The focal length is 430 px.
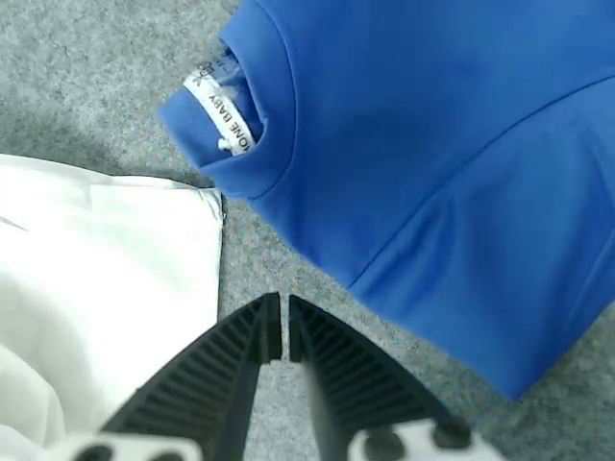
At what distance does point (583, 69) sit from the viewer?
6.44 inches

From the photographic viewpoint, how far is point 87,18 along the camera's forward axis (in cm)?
21.4

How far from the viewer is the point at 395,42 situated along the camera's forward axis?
0.176m

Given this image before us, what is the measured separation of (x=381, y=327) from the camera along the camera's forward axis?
195 millimetres

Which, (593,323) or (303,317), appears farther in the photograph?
(593,323)

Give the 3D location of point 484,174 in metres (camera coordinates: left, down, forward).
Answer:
(-0.072, -0.023, 0.175)

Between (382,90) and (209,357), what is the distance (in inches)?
5.10

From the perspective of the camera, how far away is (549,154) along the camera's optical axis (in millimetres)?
169

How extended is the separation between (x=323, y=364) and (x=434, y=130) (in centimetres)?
11.8

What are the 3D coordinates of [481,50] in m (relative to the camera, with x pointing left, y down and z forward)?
(-0.071, -0.073, 0.175)

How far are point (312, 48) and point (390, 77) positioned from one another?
3.4 centimetres

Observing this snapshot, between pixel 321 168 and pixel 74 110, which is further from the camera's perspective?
pixel 74 110

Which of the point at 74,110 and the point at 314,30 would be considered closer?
the point at 314,30

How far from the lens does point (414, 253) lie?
0.185m

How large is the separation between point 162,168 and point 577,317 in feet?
0.635

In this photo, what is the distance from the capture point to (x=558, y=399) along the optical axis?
0.182 meters

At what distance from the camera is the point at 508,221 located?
0.175m

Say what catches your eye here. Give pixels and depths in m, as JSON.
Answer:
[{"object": "white shirt", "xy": [97, 279], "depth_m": 0.198}, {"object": "blue shirt", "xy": [432, 144], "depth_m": 0.180}, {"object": "grey worktop", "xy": [78, 78], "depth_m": 0.217}]
